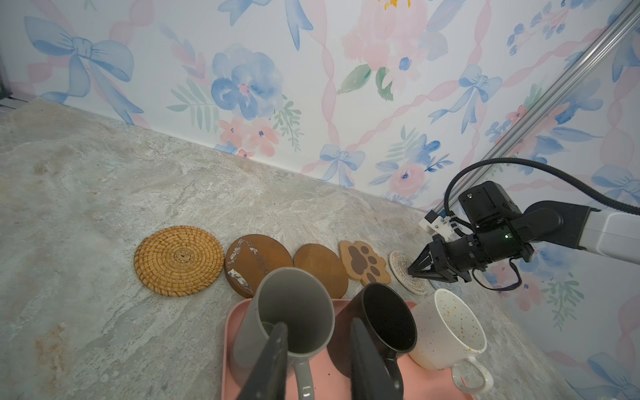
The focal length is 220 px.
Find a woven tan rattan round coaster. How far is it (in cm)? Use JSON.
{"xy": [178, 259], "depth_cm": 30.6}
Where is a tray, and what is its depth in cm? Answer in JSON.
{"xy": [427, 385], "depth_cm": 34.8}
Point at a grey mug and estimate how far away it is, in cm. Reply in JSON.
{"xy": [292, 299], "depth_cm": 26.1}
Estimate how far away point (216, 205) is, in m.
0.409
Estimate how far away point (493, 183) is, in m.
0.407
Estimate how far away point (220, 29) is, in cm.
42.0
